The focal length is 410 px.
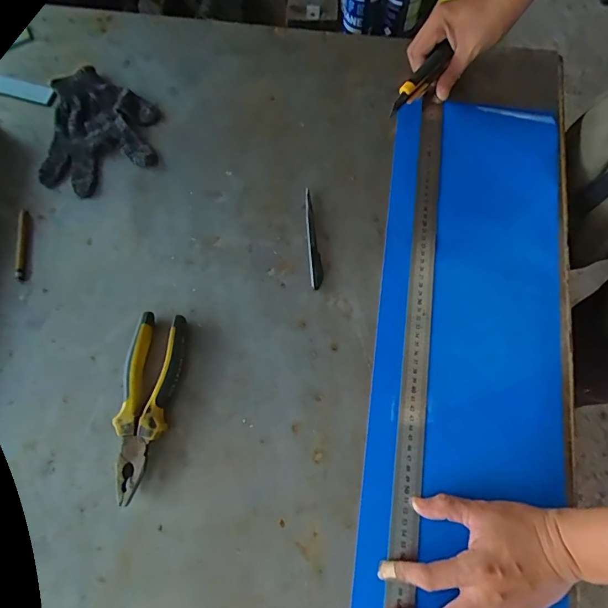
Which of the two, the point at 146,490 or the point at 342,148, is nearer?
the point at 146,490

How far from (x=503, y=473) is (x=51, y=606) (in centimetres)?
46.0

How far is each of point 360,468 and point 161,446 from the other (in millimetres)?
208

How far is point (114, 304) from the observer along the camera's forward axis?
0.474 metres

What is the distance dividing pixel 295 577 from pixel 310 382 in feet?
0.611

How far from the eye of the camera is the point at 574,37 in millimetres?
1537

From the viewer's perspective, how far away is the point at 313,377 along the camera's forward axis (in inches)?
17.67

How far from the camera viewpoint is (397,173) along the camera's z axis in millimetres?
519

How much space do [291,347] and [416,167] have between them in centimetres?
27.8

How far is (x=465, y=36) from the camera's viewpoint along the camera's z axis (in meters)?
0.491

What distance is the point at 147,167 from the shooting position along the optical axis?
1.718 feet

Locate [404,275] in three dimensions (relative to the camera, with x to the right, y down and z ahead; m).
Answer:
(0.117, -0.033, 0.479)

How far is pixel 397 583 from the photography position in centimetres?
38.9

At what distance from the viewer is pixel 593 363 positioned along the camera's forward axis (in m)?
0.598

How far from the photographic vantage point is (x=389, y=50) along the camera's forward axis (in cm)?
56.7

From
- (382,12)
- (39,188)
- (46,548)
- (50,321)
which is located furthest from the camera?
(382,12)

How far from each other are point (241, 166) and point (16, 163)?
341 millimetres

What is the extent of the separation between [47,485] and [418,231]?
19.34 inches

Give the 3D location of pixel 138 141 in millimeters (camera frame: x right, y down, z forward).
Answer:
(-214, -211, 532)

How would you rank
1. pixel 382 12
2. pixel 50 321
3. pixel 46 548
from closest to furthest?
pixel 46 548
pixel 50 321
pixel 382 12

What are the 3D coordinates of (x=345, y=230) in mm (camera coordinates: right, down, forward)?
(50, -89, 496)

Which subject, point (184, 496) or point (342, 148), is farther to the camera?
point (342, 148)

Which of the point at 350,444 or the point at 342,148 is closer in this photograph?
the point at 350,444
